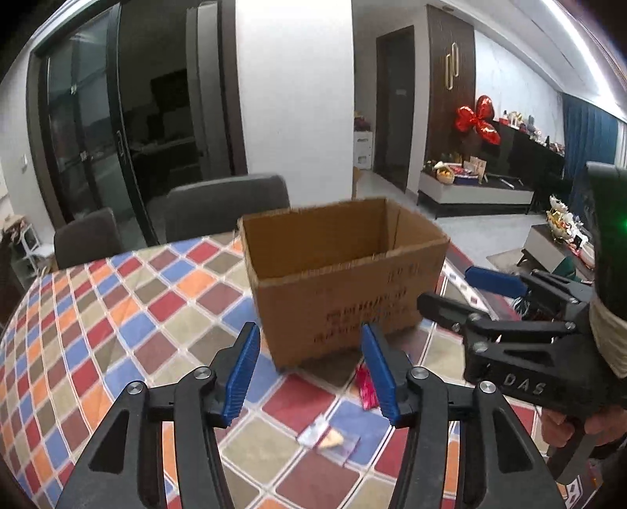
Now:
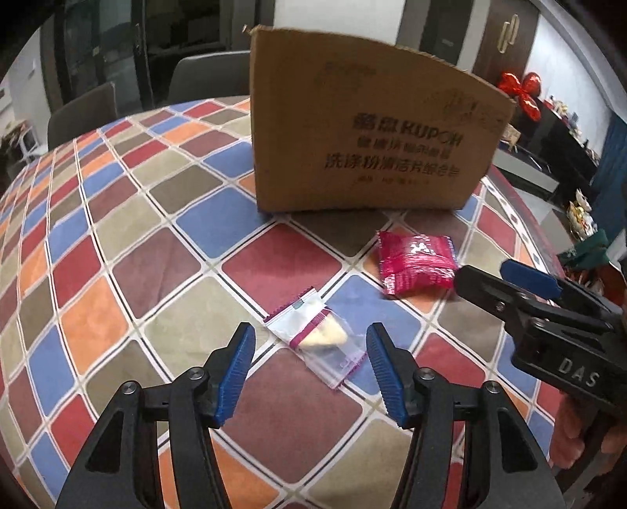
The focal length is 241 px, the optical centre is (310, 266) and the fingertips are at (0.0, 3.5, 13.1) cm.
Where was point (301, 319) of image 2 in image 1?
[316, 433]
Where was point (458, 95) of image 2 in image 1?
[397, 269]
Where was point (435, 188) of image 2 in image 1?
[396, 320]
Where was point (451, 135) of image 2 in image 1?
[398, 290]
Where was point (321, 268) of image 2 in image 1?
[323, 400]
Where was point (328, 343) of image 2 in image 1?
[333, 444]
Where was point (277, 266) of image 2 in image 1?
[296, 403]
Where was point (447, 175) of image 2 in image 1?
[401, 312]
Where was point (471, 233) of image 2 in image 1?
[431, 337]
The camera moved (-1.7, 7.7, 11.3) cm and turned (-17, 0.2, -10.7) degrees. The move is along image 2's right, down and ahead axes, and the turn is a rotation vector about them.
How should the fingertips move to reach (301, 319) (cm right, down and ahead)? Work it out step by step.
Match in image 1: (316, 433)
Lens distortion: too large to triangulate
Depth by eye ≈ 14.9 cm
Right of the camera = (x − centre x) × depth ÷ focal length = (301 − 310) × 14.9 ÷ 241 = -0.6 cm
Down from the camera = (y − centre y) × depth ÷ focal length = (319 − 266) × 14.9 ÷ 241 = 3.3 cm
Offset = (right, down, depth) − fingertips = (-0.6, 3.3, 14.9) − (0.0, 3.5, 13.1) = (-0.6, -0.2, 1.8) cm
Would the fingertips close on that exact spot? no
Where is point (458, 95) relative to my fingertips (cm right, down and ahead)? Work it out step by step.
Match in image 1: (397, 269)
Lens distortion: too large to triangulate
Depth by eye ≈ 11.9 cm
Right of the camera ≈ 10.9 cm
Down from the camera ≈ -12.6 cm
Offset = (right, down, depth) − fingertips = (10.9, -12.6, 11.9) − (0.0, 3.5, 13.1) = (10.9, -16.1, -1.2) cm
Would the fingertips close on that exact spot? no
